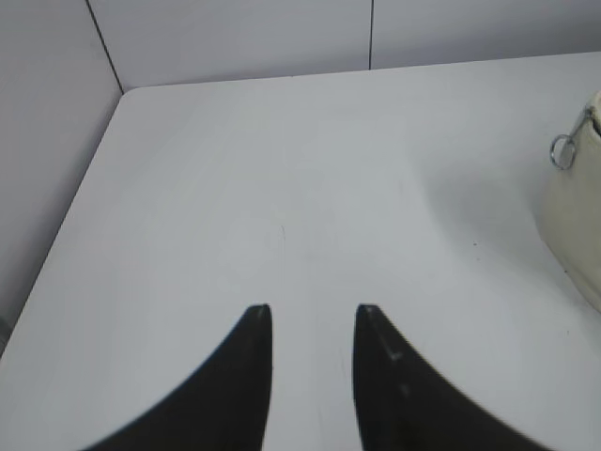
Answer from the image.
deeper object, the spot at pixel (19,140) vs the spot at pixel (393,346) ... the spot at pixel (19,140)
the spot at pixel (100,111) camera range ... 0.65 meters
the spot at pixel (206,74) distance from viewpoint ... 0.72 meters
depth to the spot at pixel (346,58) ... 0.71 meters
distance from the spot at pixel (19,140) to the spot at pixel (100,111) ... 0.19 meters
camera-to-spot at pixel (239,370) distance ... 0.08 meters
